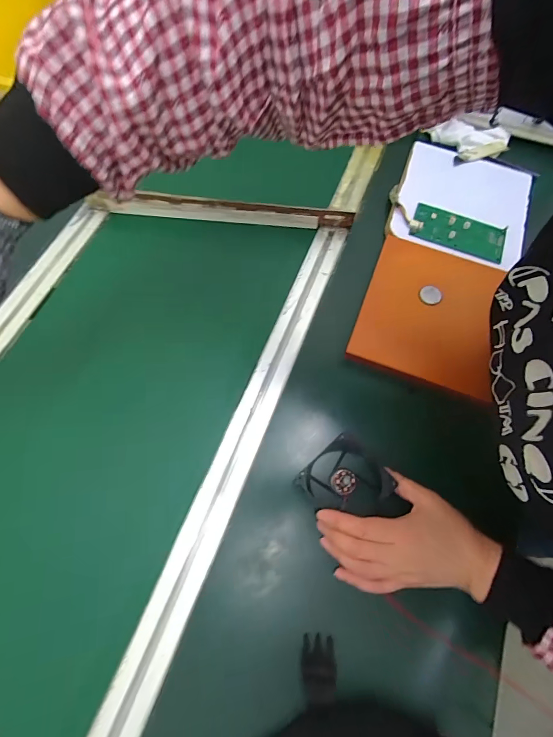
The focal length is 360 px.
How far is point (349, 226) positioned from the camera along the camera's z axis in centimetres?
53.5

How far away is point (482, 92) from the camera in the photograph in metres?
0.191

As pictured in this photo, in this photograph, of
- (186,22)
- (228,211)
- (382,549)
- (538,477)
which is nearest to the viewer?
(186,22)

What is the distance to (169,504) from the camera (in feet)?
1.649

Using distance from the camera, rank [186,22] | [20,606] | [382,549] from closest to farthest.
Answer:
[186,22], [382,549], [20,606]

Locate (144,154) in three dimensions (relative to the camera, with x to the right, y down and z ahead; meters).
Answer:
(-0.083, -0.134, 0.225)

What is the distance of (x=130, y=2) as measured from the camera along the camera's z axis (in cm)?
18.7

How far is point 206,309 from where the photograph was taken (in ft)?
1.753

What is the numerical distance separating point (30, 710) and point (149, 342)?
0.405m

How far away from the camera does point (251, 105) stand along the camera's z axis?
22.7cm

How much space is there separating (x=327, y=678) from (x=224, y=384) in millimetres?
374

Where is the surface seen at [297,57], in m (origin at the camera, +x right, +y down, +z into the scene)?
(0.012, -0.178, 0.206)

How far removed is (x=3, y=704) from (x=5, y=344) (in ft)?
1.239

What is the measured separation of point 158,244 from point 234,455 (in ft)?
1.010

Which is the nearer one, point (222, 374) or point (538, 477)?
point (538, 477)

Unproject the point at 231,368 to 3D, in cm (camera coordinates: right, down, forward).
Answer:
(-7.1, 0.0, 56.7)

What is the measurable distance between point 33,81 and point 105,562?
468mm

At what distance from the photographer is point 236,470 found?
0.415 metres

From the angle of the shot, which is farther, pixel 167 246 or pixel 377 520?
pixel 167 246

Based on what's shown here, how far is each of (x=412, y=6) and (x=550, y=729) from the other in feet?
4.874

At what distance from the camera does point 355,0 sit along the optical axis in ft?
0.559

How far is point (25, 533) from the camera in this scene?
0.428m

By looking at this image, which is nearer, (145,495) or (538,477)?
(538,477)
